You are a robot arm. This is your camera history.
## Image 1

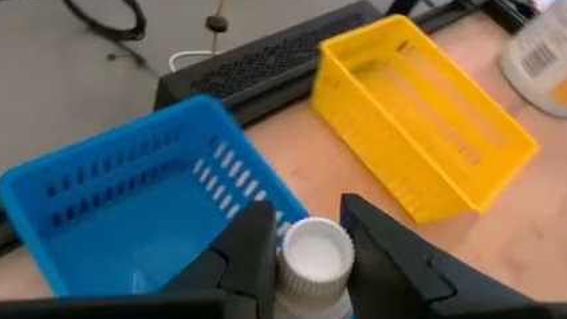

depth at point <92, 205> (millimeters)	222
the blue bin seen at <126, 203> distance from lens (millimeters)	242
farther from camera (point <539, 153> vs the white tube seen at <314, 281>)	point <539, 153>
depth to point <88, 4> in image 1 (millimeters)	1414
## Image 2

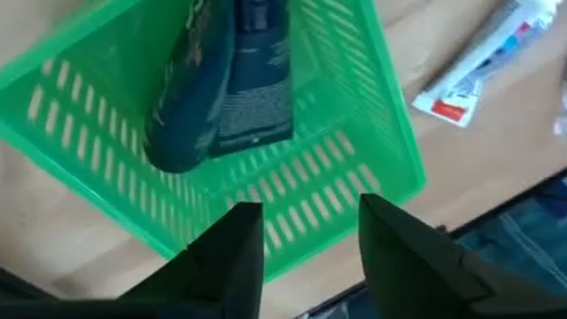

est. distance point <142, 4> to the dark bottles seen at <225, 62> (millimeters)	45
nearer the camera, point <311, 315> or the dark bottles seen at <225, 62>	dark bottles seen at <225, 62>
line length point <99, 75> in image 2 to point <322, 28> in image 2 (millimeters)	98
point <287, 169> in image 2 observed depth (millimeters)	234
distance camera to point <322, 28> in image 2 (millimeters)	184
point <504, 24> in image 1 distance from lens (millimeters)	555
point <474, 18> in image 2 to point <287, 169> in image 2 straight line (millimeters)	131
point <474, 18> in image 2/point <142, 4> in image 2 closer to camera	point <142, 4> in image 2
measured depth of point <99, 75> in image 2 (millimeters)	181
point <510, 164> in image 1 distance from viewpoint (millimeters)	326
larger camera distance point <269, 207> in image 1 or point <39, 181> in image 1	point <39, 181> in image 1
